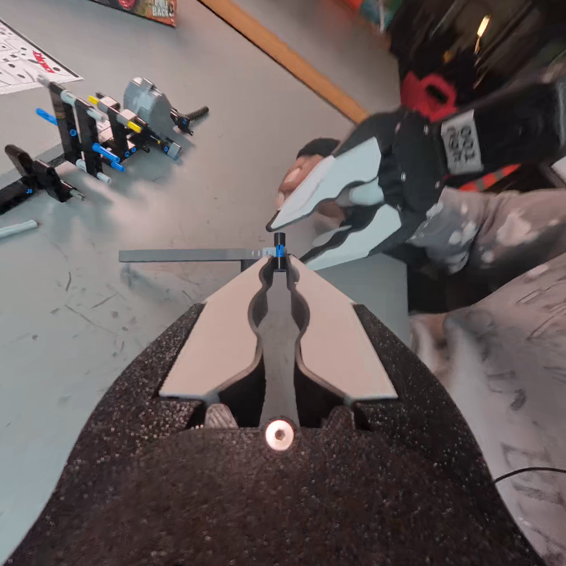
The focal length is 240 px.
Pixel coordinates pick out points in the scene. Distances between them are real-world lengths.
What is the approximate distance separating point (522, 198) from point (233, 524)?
42.7cm

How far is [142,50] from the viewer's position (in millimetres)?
316

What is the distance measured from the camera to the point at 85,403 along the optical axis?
13.1 cm

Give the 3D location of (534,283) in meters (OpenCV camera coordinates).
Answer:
(0.244, 0.000, 0.231)

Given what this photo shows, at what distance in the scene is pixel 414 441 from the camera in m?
0.05

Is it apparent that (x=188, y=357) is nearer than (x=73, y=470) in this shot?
No

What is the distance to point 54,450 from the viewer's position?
118 mm

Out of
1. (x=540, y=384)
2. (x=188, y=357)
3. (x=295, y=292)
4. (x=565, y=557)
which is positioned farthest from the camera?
(x=540, y=384)

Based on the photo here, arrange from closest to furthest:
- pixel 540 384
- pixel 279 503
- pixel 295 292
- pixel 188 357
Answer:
pixel 279 503
pixel 188 357
pixel 295 292
pixel 540 384

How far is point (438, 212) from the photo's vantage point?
302 mm

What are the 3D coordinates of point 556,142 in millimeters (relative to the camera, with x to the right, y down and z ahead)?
(146, -75, 126)

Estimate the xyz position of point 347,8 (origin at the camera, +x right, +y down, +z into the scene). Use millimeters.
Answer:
(501, -2126, 1838)

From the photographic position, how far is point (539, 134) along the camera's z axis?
13.1 cm

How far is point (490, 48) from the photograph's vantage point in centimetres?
316.8

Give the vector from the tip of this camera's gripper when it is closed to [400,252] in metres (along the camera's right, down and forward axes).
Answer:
(0.172, -0.030, 0.197)

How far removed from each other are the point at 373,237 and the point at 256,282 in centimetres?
11.5

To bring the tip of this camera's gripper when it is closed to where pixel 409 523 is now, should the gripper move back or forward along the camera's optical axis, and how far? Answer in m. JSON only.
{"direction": "back", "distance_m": 0.112}

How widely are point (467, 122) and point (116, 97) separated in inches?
13.01

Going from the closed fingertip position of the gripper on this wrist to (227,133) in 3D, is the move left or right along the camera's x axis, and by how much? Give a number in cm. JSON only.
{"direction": "left", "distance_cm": 7.4}

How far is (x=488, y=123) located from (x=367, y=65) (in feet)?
2.98

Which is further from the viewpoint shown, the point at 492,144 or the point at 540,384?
the point at 540,384

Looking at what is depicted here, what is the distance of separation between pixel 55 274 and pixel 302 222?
0.23 metres

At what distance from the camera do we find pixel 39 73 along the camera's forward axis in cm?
22.1

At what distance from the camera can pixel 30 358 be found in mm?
129

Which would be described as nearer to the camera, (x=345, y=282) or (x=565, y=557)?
(x=565, y=557)

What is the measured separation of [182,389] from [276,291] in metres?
0.17

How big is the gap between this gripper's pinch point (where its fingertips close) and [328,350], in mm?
86
